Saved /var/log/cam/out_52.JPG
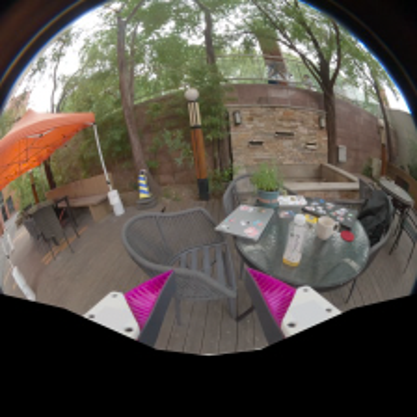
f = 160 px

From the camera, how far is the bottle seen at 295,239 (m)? 0.49 m.
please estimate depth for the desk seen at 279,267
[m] 0.53 m.
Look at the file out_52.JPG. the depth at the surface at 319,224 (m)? 0.60 m.
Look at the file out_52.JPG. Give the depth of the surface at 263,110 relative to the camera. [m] 3.07 m.
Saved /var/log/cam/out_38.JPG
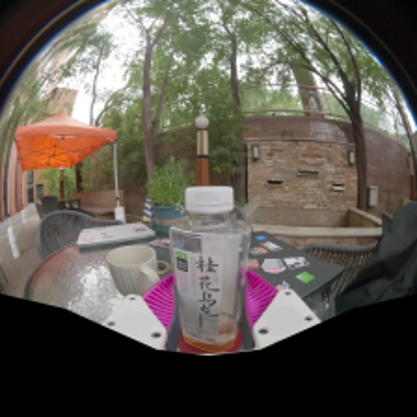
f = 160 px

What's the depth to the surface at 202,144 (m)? 2.55 m.
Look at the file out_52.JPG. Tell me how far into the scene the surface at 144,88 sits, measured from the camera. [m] 2.57 m.
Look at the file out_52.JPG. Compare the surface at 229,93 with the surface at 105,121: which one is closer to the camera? The surface at 105,121.
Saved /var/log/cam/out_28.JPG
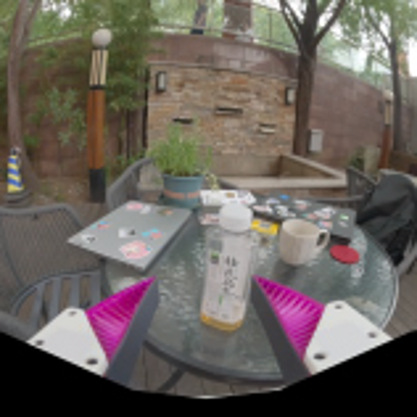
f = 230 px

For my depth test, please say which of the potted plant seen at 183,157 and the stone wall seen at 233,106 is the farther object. The stone wall.
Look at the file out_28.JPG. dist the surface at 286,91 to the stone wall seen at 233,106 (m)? 1.09 m.
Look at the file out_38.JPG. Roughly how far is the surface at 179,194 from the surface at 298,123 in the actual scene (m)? 3.44 m.
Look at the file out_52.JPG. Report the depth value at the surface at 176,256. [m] 1.07 m.
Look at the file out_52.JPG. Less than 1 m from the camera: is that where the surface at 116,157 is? Nope.
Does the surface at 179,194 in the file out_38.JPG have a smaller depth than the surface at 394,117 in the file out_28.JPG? Yep.
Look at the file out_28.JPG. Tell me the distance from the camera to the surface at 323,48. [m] 3.39 m.
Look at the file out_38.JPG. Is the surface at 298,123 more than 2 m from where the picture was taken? Yep.
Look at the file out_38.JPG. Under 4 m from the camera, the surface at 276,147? Yep.
